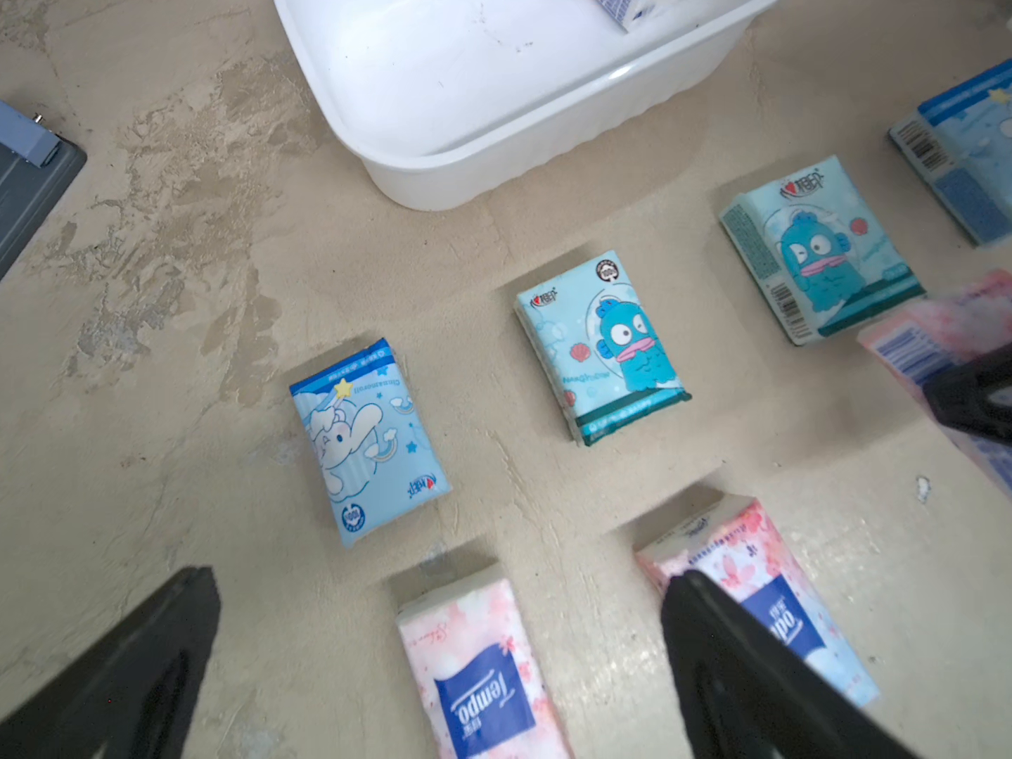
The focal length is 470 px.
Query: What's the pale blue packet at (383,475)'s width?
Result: Around 47 mm
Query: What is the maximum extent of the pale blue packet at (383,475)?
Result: Around 70 mm
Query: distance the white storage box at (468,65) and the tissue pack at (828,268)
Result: Around 212 mm
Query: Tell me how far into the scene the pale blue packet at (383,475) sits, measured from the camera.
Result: Around 205 mm
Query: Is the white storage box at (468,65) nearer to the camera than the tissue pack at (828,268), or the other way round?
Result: The tissue pack
